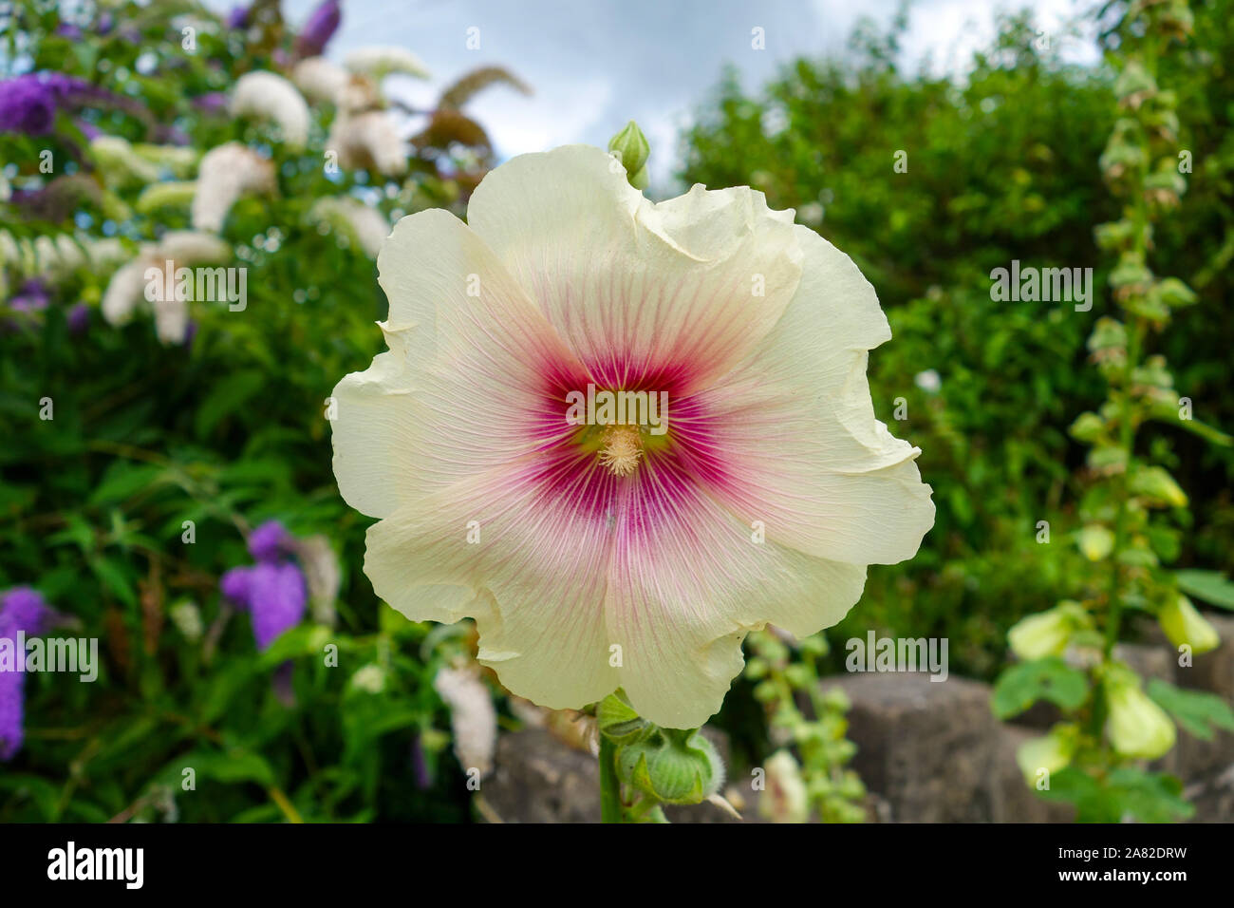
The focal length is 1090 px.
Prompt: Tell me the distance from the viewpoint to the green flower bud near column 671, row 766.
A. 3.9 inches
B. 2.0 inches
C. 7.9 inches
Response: C.

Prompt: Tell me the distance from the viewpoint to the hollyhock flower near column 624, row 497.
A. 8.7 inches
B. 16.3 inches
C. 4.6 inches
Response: A.

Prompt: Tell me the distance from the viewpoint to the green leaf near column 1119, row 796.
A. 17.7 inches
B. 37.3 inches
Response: A.

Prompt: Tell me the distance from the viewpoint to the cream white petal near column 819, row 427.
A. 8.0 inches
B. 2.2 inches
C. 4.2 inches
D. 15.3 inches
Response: A.

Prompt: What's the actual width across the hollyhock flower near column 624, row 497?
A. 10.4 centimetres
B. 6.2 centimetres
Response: A.

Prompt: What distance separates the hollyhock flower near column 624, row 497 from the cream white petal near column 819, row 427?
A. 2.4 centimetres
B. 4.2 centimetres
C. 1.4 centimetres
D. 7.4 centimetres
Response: B.

